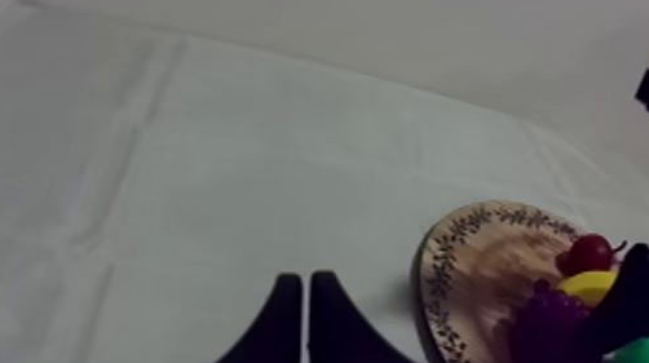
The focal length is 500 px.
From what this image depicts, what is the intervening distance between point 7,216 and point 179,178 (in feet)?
0.501

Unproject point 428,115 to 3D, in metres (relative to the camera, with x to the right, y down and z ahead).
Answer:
(0.139, -0.087, 0.655)

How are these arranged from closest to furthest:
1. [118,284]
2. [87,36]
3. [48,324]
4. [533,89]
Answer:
[48,324], [118,284], [87,36], [533,89]

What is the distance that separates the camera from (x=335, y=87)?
25.21 inches

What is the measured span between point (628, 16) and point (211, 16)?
2.148 ft

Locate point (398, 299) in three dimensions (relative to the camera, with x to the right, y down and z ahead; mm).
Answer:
(59, 93, 387)

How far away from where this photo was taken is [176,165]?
17.02 inches

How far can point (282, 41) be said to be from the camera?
0.664 metres

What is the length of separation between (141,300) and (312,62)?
45.0 centimetres

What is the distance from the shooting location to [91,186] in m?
0.380

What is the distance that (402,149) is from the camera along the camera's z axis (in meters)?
0.571

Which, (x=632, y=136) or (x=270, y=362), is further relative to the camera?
(x=632, y=136)

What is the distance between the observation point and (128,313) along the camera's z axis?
30.2 cm

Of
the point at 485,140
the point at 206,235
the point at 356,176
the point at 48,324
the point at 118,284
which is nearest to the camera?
the point at 48,324

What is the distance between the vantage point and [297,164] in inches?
19.28

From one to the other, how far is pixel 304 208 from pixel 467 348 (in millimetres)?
185

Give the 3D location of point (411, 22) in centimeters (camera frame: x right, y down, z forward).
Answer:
(12.2, -21.9, 66.2)

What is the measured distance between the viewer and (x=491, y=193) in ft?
1.839

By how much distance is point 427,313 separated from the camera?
36.4 centimetres

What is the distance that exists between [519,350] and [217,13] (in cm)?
54.0

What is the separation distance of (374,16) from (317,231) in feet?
1.182

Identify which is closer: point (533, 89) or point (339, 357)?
point (339, 357)

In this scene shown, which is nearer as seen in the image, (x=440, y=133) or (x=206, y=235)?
(x=206, y=235)
